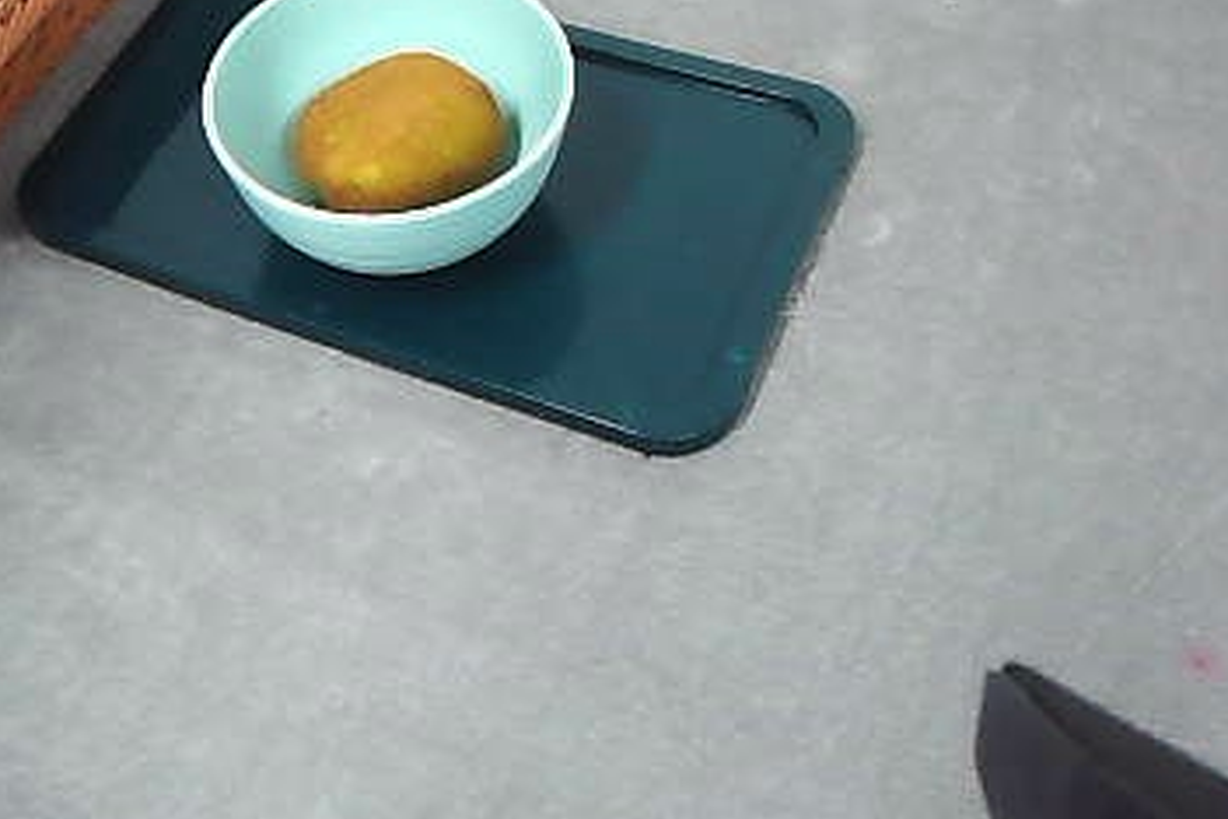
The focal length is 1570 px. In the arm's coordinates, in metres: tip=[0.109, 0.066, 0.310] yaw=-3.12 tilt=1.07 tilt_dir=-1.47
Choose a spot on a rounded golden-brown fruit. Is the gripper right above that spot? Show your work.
Rounded golden-brown fruit: pixel (404, 127)
Going straight down, the gripper lands: below the image
Offset right in the image ≈ -0.032 m
Offset up in the image ≈ 0.324 m
Image right, in the arm's axes = (cos(yaw), sin(yaw)) = (cos(-3.12), sin(-3.12)) = (-1.000, -0.022)
Image up, in the arm's axes = (-sin(yaw), cos(yaw)) = (0.022, -1.000)
Move = offset right × image right + offset up × image up = -0.032 × (-1.000, -0.022) + 0.324 × (0.022, -1.000) = (0.039, -0.323) m
Target = tip + move = (0.109, 0.066) + (0.039, -0.323) = (0.148, -0.257) m
Length of the move = √(0.039² + (-0.323)²) = 0.325 m
Lined up (within 0.02 m)? 0.325 ≥ 0.02, so no
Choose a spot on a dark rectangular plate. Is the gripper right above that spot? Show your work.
Dark rectangular plate: pixel (690, 260)
Going straight down, the gripper lands: below the image
Offset right in the image ≈ 0.058 m
Offset up in the image ≈ 0.301 m
Image right, in the arm's axes = (cos(yaw), sin(yaw)) = (cos(-3.12), sin(-3.12)) = (-1.000, -0.022)
Image up, in the arm's axes = (-sin(yaw), cos(yaw)) = (0.022, -1.000)
Move = offset right × image right + offset up × image up = 0.058 × (-1.000, -0.022) + 0.301 × (0.022, -1.000) = (-0.051, -0.302) m
Target = tip + move = (0.109, 0.066) + (-0.051, -0.302) = (0.058, -0.236) m
Length of the move = √((-0.051)² + (-0.302)²) = 0.306 m
Lined up (within 0.02 m)? 0.306 ≥ 0.02, so no
